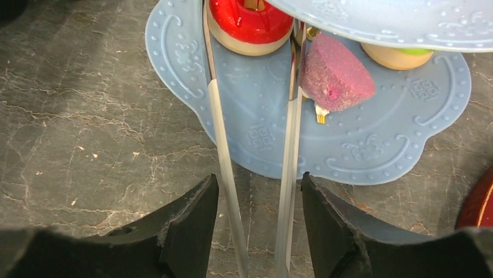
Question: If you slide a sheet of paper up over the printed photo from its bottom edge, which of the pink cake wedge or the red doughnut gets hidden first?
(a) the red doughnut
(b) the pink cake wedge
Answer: b

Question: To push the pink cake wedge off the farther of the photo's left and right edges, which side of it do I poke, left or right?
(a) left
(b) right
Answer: b

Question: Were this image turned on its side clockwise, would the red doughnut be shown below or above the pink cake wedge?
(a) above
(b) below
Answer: a

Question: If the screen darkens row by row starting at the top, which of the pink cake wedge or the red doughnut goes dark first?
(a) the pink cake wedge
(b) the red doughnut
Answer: b

